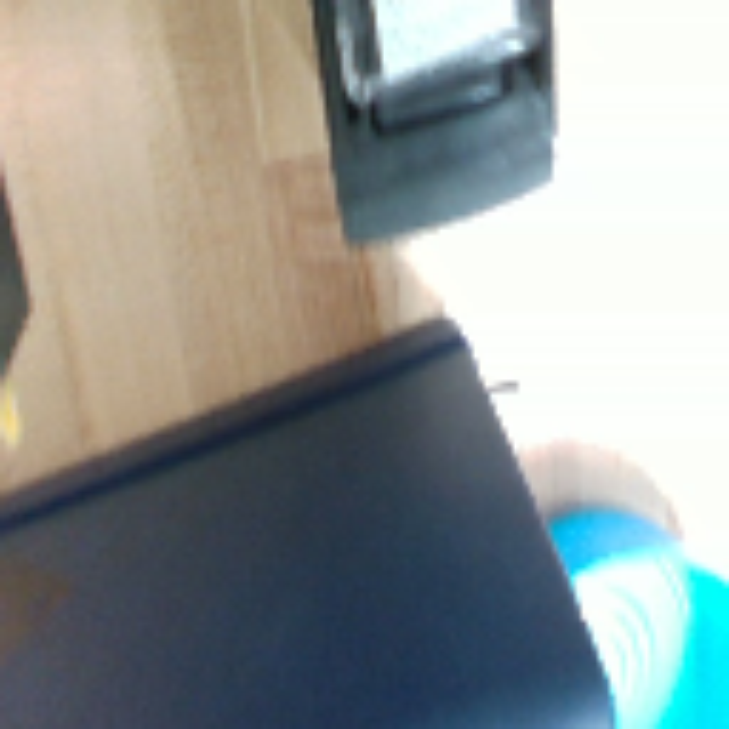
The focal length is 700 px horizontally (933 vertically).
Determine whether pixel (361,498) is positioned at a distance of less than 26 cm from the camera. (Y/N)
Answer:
Y
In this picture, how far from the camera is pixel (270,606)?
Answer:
16.7 cm
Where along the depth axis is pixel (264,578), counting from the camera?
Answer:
17.7 cm
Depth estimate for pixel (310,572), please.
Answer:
17.2 cm
